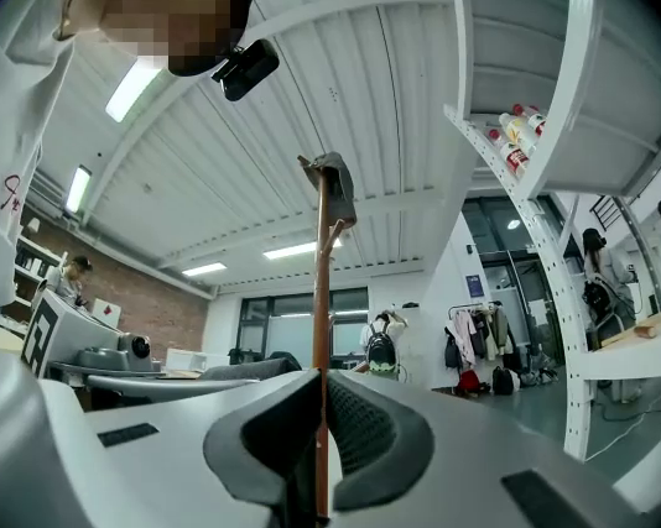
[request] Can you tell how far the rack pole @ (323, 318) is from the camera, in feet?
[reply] 1.2 ft
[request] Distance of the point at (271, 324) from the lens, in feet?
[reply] 14.3 ft
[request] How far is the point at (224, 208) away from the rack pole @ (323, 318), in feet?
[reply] 8.7 ft
